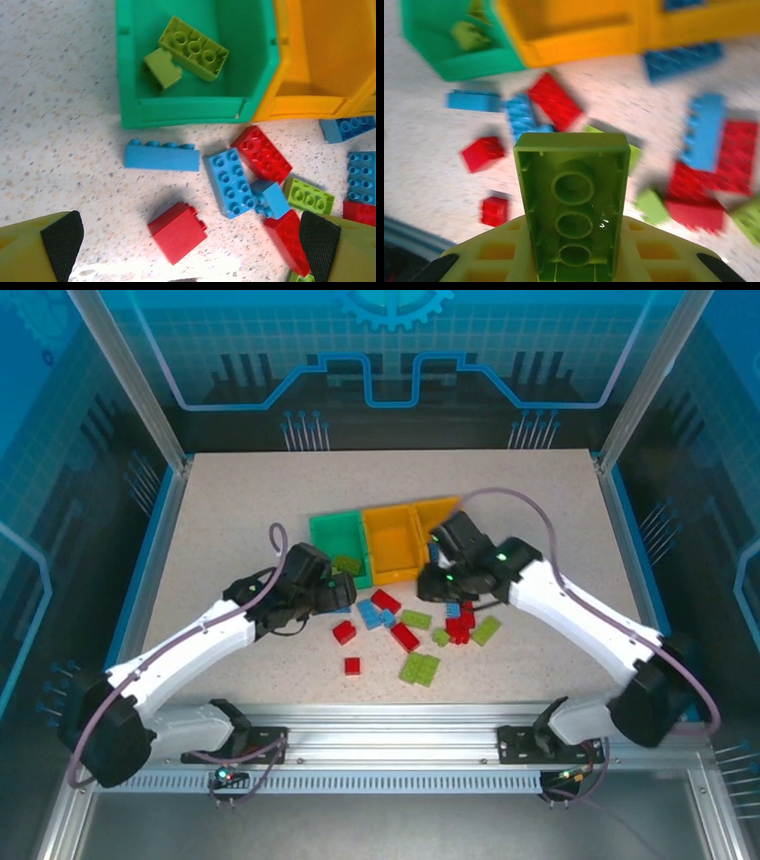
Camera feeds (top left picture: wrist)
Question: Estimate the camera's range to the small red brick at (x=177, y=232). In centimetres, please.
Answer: roughly 19.1 cm

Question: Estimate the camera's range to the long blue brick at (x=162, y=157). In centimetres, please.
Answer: roughly 19.1 cm

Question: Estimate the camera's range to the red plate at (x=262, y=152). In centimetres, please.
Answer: roughly 23.5 cm

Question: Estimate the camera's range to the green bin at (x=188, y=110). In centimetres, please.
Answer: roughly 19.4 cm

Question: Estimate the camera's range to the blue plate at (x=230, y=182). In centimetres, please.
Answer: roughly 21.9 cm

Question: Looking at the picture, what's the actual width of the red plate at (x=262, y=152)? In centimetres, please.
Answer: roughly 3.4 cm

